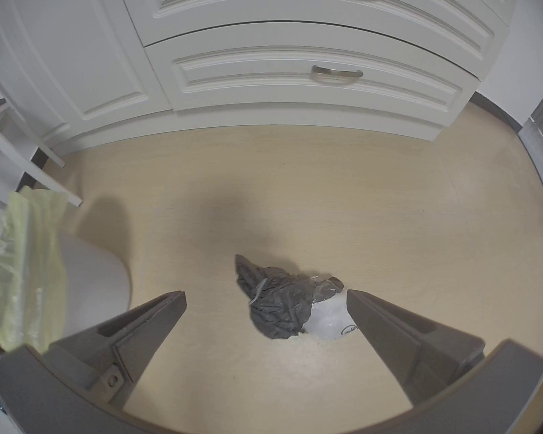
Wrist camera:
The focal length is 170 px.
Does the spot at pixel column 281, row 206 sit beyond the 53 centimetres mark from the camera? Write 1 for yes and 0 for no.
0

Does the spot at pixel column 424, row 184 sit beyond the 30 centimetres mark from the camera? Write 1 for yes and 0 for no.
1

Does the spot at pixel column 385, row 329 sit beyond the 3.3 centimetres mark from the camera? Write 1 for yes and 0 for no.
1

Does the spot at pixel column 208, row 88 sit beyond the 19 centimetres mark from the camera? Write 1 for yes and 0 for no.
1

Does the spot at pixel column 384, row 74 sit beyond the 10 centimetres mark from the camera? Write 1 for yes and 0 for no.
1

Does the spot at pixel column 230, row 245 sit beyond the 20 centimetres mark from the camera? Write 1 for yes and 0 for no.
1

